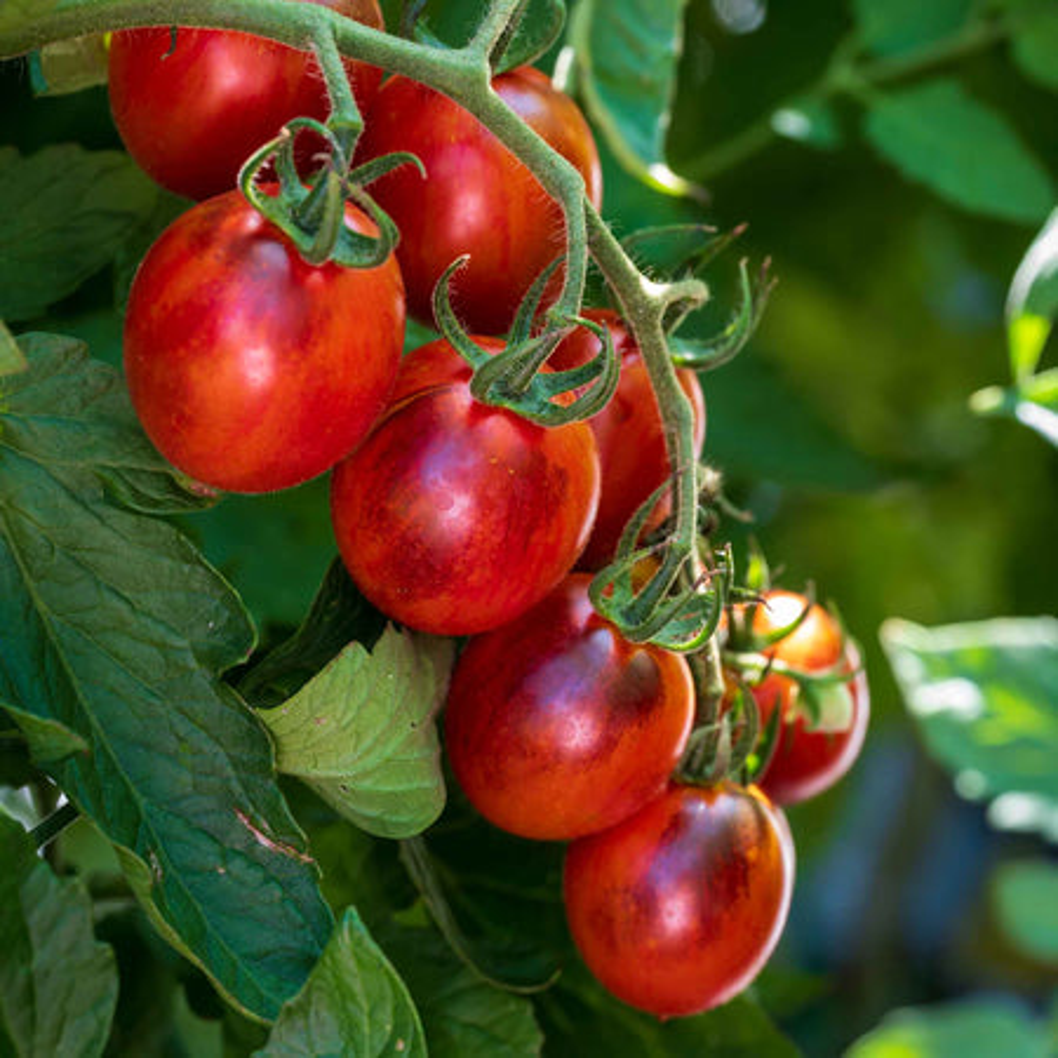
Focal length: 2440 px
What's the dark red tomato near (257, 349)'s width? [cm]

3.4

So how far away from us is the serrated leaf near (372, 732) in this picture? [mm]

314

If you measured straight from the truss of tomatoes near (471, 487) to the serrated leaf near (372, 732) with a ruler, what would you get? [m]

0.035

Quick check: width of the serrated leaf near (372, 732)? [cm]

2.6

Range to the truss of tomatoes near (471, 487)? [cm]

30.5

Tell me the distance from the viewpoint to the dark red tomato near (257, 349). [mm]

288

